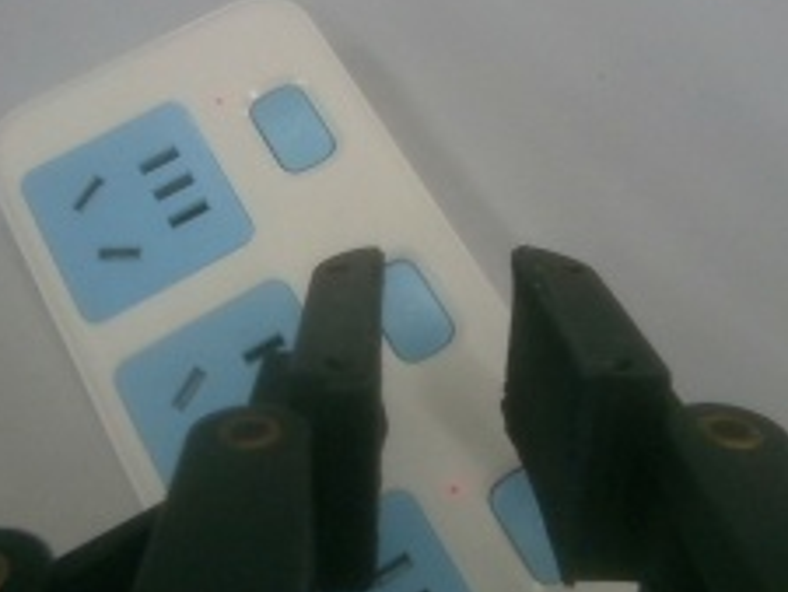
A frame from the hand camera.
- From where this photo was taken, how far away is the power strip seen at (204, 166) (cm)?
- 14.4 cm, roughly.
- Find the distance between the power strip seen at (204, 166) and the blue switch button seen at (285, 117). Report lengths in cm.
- 1.8 cm
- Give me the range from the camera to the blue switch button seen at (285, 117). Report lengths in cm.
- About 14.8 cm.
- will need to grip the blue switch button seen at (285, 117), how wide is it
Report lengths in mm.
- 12 mm wide.
